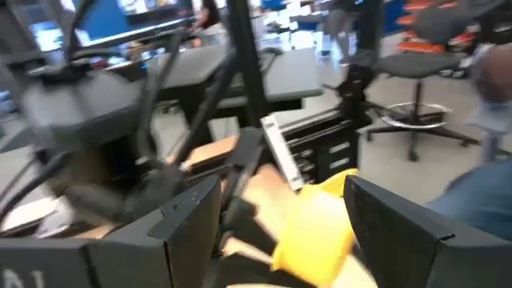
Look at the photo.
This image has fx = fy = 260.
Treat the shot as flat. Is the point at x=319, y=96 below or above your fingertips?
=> Above
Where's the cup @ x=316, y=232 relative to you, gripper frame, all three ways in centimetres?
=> Right by 2.9 cm, down by 5.9 cm, forward by 4.8 cm
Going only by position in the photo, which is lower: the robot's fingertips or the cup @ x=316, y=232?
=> The cup @ x=316, y=232
